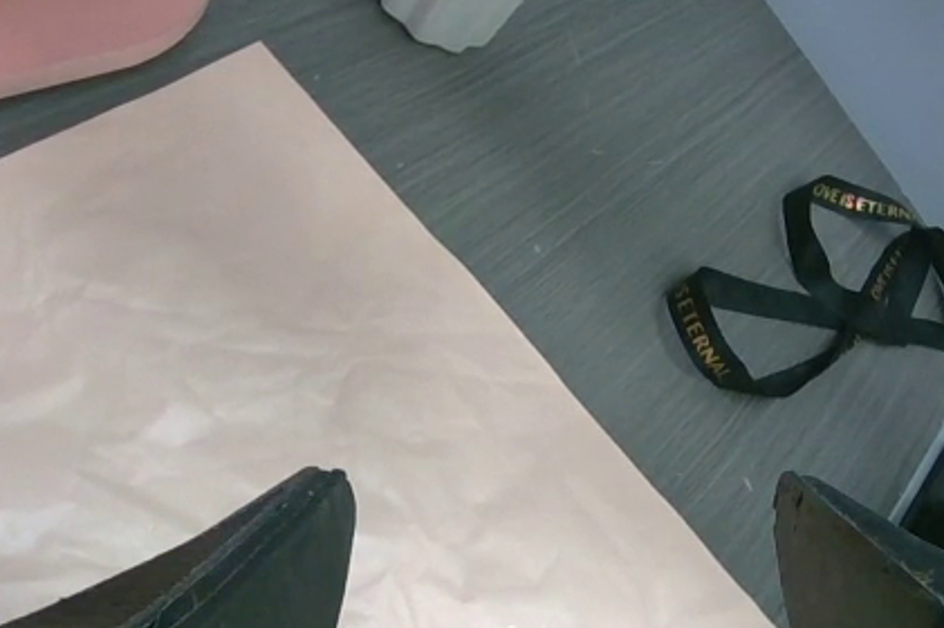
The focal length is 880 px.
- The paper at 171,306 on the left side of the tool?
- Yes.
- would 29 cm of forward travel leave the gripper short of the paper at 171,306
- No.
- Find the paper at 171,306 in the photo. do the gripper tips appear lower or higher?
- Lower.
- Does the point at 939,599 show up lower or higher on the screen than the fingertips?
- Lower.
